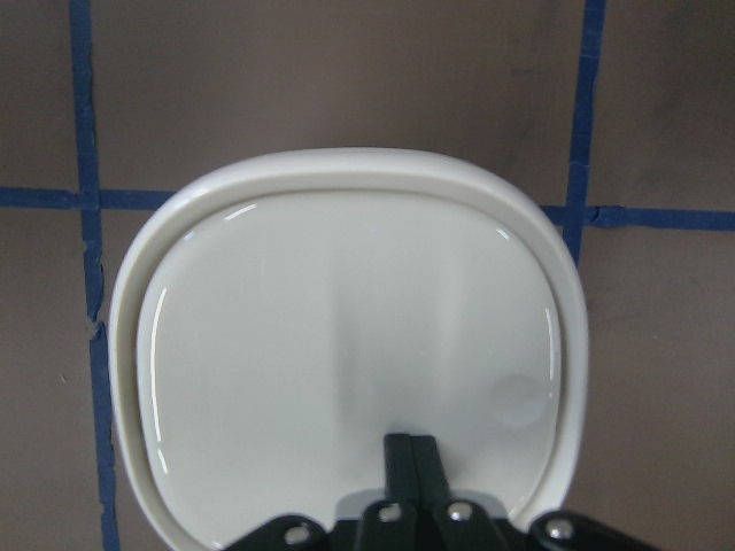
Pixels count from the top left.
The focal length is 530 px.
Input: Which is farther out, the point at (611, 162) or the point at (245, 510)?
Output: the point at (611, 162)
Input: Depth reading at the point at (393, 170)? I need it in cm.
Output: 14.0cm
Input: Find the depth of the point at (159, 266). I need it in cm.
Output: 14.6cm
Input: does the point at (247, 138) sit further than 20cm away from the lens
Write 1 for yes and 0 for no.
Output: 1
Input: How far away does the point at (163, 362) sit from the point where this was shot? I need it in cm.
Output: 14.9cm
